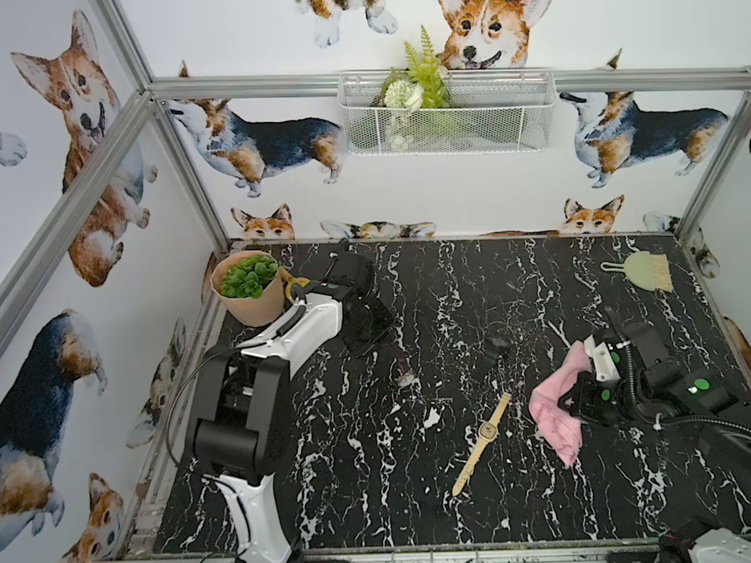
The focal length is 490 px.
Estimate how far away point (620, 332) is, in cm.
62.2
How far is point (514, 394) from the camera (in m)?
0.967
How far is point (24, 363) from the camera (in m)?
0.645
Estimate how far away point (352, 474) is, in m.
0.870
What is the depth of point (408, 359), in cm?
101.7
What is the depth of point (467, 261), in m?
1.201
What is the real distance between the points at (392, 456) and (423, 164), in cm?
63.9
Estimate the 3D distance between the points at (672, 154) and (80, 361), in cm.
121.8
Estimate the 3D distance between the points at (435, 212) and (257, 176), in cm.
43.3
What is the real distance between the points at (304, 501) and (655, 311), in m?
0.831
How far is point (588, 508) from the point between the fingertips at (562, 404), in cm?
19.5
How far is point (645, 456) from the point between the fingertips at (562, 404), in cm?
22.3
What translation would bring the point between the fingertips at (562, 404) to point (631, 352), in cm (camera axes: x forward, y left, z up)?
-19.0, -3.7, 11.3
